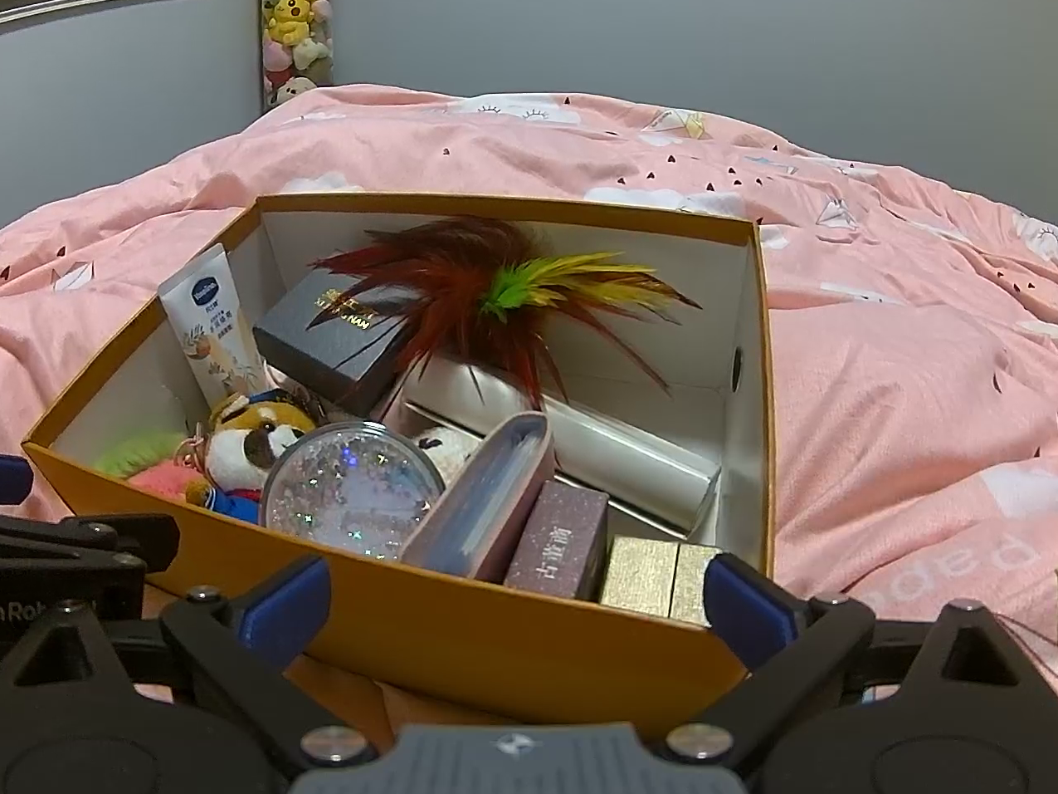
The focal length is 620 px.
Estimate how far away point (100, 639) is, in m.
0.07
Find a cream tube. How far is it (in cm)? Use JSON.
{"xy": [215, 330], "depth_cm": 31.8}
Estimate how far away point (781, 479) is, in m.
0.27
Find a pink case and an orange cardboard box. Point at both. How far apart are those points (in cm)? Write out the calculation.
Pink case: at (489, 497), depth ≈ 19.9 cm
Orange cardboard box: at (497, 646), depth ≈ 18.3 cm
Gap across the image ≈ 4.5 cm
Depth gap = 19.9 − 18.3 = 1.6 cm
Total distance = √(gap across the image² + depth gap²) = √(4.5² + 1.6²) = 4.8 cm
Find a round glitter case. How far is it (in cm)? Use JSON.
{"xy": [352, 480], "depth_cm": 22.1}
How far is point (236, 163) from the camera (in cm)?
57.7
